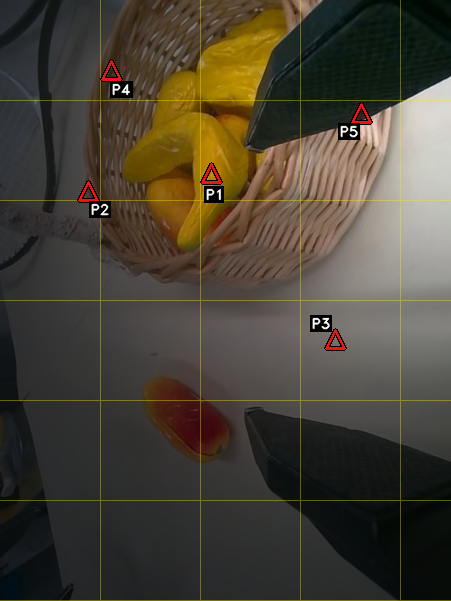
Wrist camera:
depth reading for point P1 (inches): 8.3
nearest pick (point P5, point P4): point P5
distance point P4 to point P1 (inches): 5.9
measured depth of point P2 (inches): 11.2
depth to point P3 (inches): 10.0
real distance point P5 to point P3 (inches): 7.5
